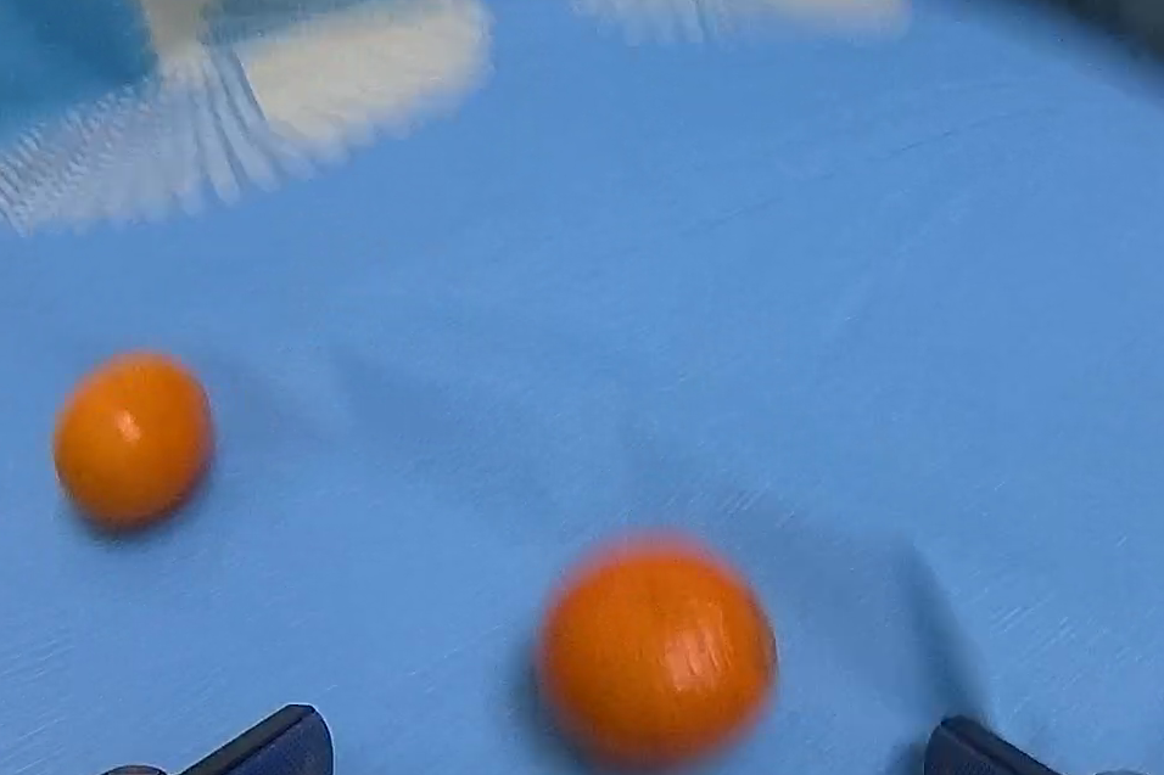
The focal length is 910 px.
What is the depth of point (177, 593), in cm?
16.6
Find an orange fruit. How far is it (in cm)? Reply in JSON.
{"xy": [658, 652], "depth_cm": 13.2}
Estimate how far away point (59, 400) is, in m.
0.211
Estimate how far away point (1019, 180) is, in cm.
30.7
